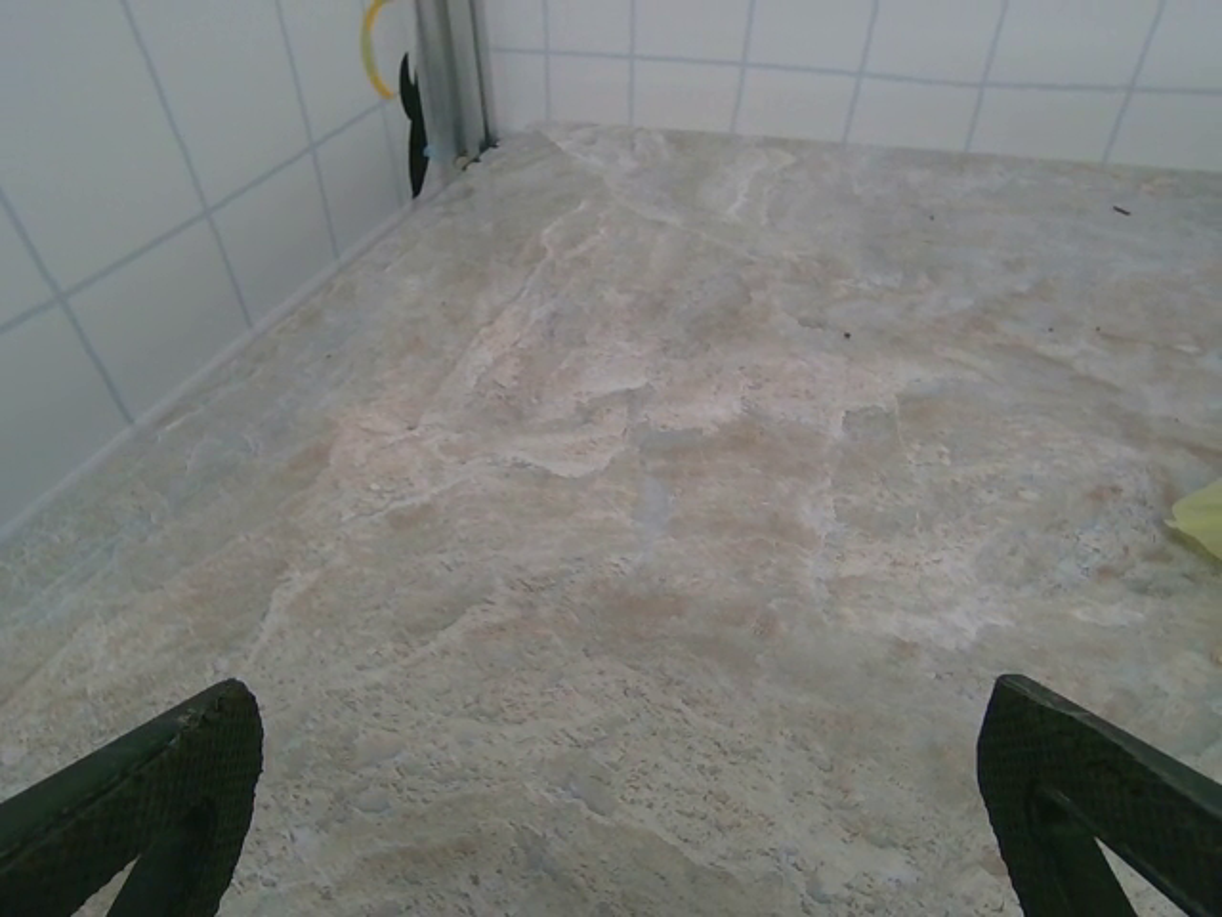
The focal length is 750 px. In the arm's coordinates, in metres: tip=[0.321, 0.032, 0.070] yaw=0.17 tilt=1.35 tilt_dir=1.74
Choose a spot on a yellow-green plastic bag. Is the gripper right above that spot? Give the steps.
Yellow-green plastic bag: pixel (1198, 514)
Spot straight below the gripper: below the image
Error right in the image ≈ 0.159 m
Error up in the image ≈ 0.093 m
Image right, in the arm's axes = (cos(yaw), sin(yaw)) = (cos(0.17), sin(0.17)) = (0.986, 0.169)
Image up, in the arm's axes = (-sin(yaw), cos(yaw)) = (-0.169, 0.986)
Move = error right × image right + error up × image up = 0.159 × (0.986, 0.169) + 0.093 × (-0.169, 0.986) = (0.141, 0.119) m
New position = tip + move = (0.321, 0.032) + (0.141, 0.119) = (0.462, 0.151) m
Length of the move = √(0.141² + 0.119²) = 0.185 m
Lined up (within 0.02 m)? 0.185 ≥ 0.02, so no
